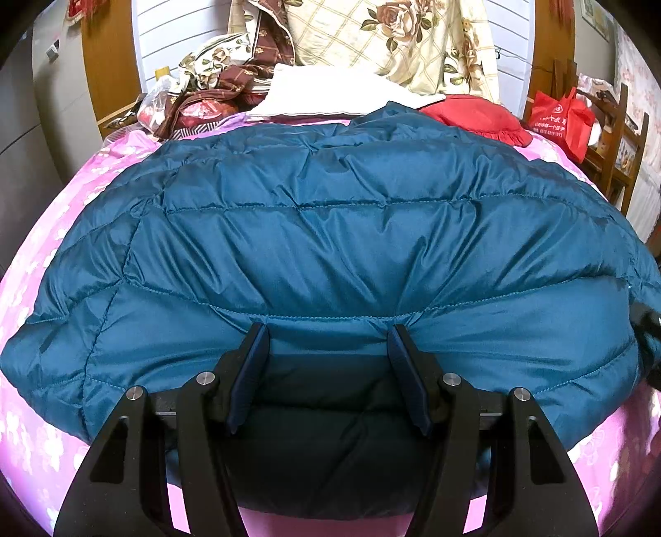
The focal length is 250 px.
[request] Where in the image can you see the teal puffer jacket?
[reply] column 330, row 231
